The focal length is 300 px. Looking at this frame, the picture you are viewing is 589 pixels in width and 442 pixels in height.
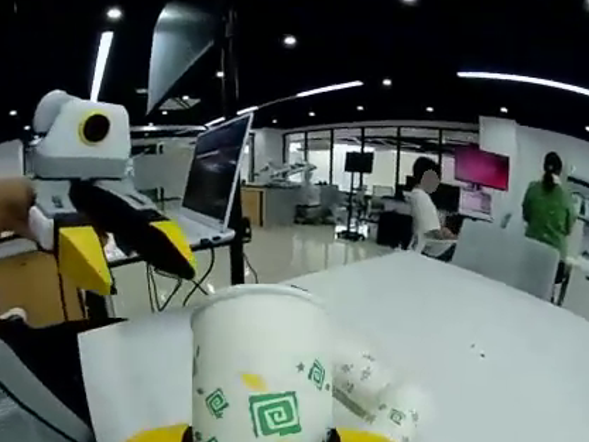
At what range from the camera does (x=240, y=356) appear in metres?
0.09

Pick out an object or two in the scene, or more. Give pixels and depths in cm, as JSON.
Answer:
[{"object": "fallen cups", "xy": [377, 389], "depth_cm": 29.6}, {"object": "white paper cup", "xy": [262, 396], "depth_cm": 8.2}]

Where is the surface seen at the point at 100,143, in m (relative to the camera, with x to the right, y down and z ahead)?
(-0.143, -0.068, 0.189)

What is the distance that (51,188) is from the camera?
160 mm

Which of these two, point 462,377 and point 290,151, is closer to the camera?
point 462,377

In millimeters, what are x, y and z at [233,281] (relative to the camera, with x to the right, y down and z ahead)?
(-156, 155, 743)

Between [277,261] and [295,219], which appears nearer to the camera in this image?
[277,261]

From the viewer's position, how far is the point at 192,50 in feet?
1.46

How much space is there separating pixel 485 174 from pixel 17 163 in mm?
7104

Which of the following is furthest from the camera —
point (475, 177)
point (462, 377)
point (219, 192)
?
point (475, 177)

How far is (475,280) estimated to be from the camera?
0.89m

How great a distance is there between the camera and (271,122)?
6.04 meters

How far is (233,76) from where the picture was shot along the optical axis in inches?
26.38

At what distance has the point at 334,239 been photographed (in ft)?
15.30

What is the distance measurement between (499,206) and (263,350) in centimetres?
485.4

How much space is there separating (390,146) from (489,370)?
5689mm

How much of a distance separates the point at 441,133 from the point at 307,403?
601.5 cm

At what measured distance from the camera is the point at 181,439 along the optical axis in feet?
0.24
